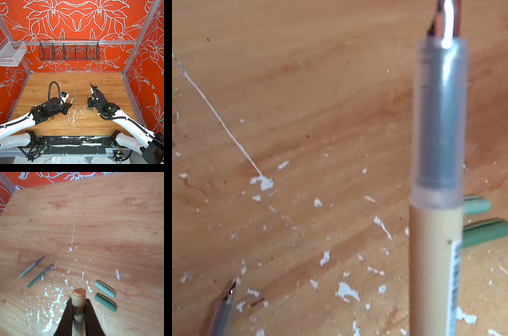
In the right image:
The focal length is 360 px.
The tan pen at column 436, row 281 has a depth from the camera of 8cm.
Measured from the camera, the point at column 455, row 159 is 7cm away.
In this photo, of the point at column 289, row 96 and the point at column 176, row 204, the more distant one is the point at column 289, row 96.
In this photo, of the point at column 323, row 294 and the point at column 340, row 35, the more distant one is the point at column 340, row 35.
Measured from the camera, the point at column 352, row 284 is 28cm away.
The point at column 196, row 291 appears at a camera distance of 27cm.
